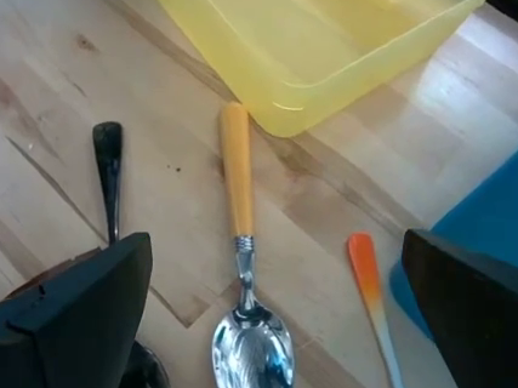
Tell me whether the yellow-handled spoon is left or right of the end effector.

Left.

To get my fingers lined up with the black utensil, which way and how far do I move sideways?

Left: 9.9 centimetres.

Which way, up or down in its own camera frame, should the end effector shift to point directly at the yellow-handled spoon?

Down.

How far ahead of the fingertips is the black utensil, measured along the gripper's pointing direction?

13.4 centimetres.

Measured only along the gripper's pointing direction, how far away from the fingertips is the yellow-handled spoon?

9.7 centimetres.

